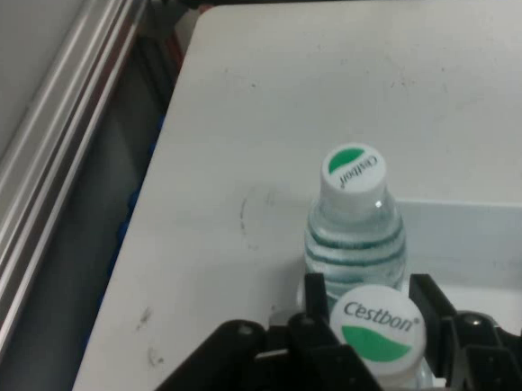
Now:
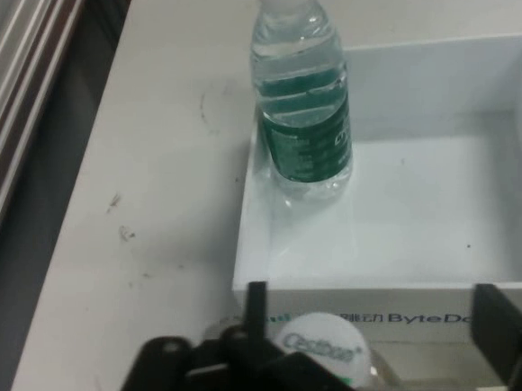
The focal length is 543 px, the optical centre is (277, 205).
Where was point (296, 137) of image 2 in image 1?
hidden
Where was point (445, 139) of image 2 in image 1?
[498, 291]
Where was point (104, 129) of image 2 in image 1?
[141, 229]
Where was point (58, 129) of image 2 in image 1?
[90, 182]
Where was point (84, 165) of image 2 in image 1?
[117, 269]
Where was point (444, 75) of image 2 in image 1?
[504, 232]
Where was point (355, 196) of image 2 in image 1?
hidden
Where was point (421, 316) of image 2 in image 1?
out of view
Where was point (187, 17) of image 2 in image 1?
[234, 108]
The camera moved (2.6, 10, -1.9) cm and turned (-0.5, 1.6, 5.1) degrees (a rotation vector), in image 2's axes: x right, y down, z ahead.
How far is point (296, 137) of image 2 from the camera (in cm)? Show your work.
In image 1: hidden, so can't triangulate
Depth by eye ~ 35.6 cm
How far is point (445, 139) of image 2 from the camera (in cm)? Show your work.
In image 1: (498, 291)
Lens distortion: small
With the camera's turn undone = (498, 291) rotated by (0.5, -1.6, -5.1) degrees = (487, 266)
Shift in y = 266 - 139 = 127 px
Pixels from centre = 266 - 205 = 61 px
Depth = (focal length * move down - pixels from centre * move ahead) / shift = (543 * 10 - 61 * (-1.9)) / 127 = (5430 - (-115.9)) / 127 = 5545.9 / 127 = 43.7 cm
